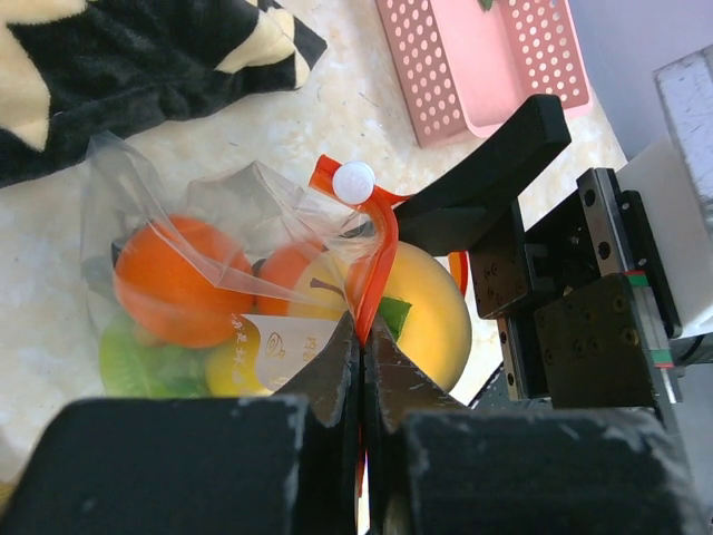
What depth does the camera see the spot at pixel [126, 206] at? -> Depth: 12.6 inches.
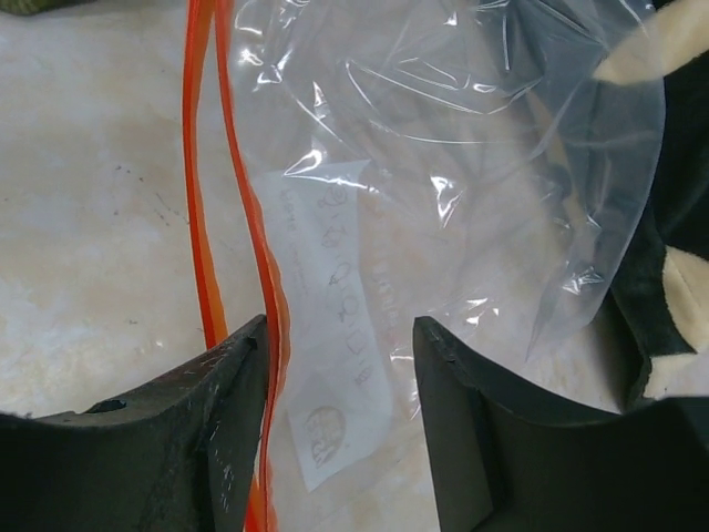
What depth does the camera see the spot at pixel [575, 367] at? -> Depth: 12.2 inches.
